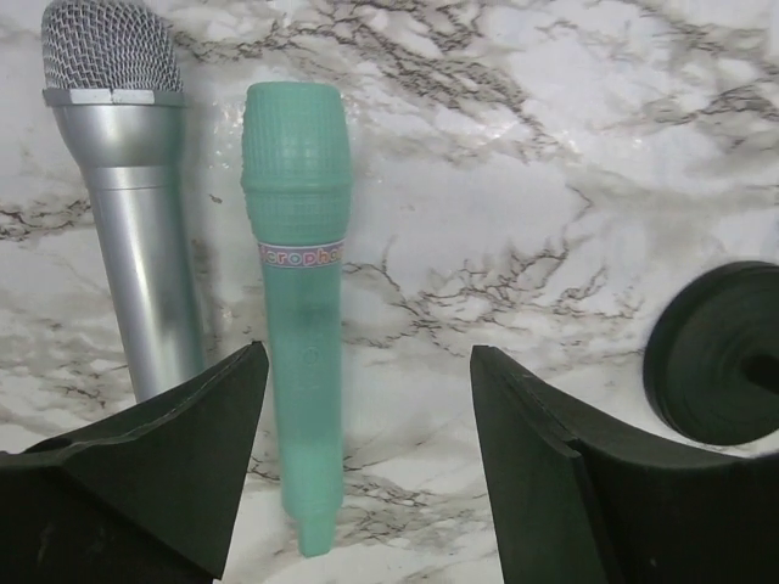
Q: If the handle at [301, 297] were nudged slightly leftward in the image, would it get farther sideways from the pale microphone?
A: No
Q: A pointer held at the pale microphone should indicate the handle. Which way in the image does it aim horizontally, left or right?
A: Right
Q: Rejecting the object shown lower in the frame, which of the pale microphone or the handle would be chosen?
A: The pale microphone
